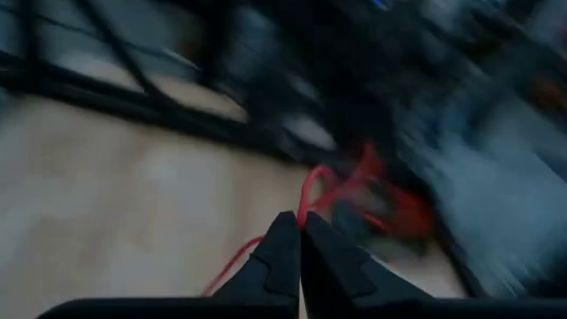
(1) How far does pixel (545, 96) lie from the point of view of this shot?
Solution: about 453.5 cm
(2) Pixel (216, 137) vs pixel (190, 282): how much deeper into the scene is the first?
Solution: about 21.7 cm
(3) What's the length of the vector from pixel (143, 178) to pixel (118, 85)?
Solution: about 22.0 cm
